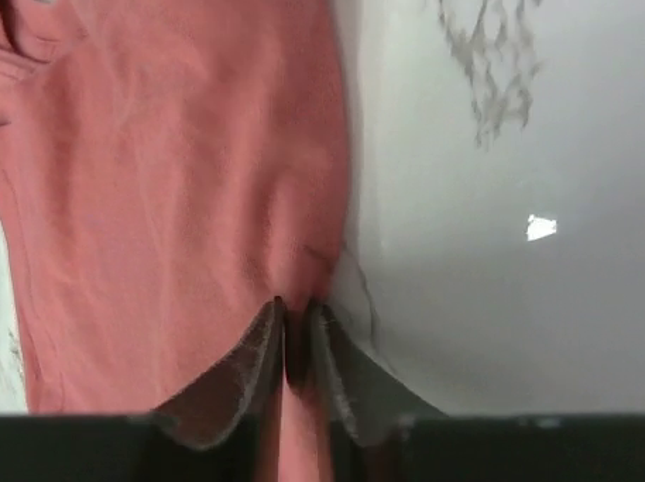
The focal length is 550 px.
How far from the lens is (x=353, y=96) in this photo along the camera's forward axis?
0.426 ft

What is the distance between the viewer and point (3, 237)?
1.052 feet

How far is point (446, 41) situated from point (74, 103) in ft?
0.54

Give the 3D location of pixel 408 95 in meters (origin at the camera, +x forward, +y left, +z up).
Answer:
(0.120, -0.019, 0.032)

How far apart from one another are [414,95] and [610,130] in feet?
0.13

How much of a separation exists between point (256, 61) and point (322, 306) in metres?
0.06

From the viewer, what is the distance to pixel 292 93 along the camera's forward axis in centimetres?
13.3

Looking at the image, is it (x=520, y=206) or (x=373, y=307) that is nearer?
(x=520, y=206)

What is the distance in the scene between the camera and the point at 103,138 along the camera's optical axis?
20.7 centimetres

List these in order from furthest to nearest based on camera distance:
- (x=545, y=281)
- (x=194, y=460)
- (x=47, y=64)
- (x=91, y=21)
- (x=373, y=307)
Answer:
(x=47, y=64), (x=91, y=21), (x=373, y=307), (x=545, y=281), (x=194, y=460)

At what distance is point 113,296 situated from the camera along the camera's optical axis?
0.22m

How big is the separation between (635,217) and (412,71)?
5.2 centimetres

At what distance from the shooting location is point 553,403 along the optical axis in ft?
0.37

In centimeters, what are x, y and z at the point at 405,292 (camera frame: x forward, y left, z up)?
(13.1, -1.9, -1.2)

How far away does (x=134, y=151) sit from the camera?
18.3 cm

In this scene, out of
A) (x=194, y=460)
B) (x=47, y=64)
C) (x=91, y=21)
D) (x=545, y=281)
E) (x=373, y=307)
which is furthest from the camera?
(x=47, y=64)

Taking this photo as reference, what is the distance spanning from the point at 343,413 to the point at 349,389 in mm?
11

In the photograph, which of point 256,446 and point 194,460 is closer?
point 194,460

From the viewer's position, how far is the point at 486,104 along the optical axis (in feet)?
0.36

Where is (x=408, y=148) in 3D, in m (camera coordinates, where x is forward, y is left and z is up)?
(0.122, -0.019, 0.020)

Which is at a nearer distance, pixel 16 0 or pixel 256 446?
pixel 256 446

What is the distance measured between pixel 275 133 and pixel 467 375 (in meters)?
0.07

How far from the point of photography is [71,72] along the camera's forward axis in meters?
0.21
